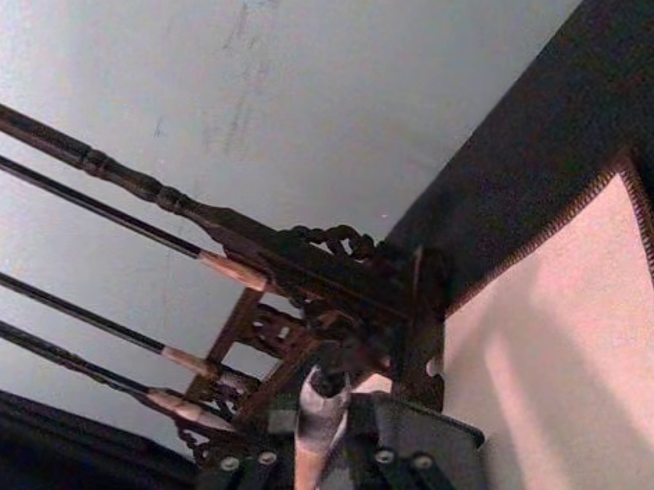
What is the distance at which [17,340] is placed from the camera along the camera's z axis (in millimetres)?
422

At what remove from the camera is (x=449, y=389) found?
270 millimetres

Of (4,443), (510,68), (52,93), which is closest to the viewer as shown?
(510,68)

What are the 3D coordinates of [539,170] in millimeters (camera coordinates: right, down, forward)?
(107, -38, 282)

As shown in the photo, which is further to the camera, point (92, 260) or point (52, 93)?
point (92, 260)

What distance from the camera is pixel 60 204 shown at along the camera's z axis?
56.3cm

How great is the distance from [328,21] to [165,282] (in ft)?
1.265

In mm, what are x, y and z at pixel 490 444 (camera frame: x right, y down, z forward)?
(64, 78, 219)

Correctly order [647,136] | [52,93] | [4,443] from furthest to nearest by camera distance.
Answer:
1. [4,443]
2. [52,93]
3. [647,136]

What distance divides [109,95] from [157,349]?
21.7 centimetres

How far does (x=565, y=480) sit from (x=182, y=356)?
26.5cm

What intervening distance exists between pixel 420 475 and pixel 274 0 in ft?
1.035

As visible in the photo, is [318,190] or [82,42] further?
[318,190]

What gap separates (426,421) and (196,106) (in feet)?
1.043

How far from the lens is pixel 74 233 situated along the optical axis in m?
0.597

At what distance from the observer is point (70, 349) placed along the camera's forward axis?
0.834 m

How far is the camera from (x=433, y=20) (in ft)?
1.131

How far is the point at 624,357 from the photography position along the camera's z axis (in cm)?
17.5

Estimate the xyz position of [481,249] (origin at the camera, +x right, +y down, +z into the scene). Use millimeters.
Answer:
(84, 2, 307)

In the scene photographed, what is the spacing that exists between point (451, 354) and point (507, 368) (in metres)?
0.053

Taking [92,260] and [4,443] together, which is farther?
[4,443]

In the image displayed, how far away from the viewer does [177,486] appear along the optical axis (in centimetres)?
106.1

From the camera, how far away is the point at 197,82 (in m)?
0.416
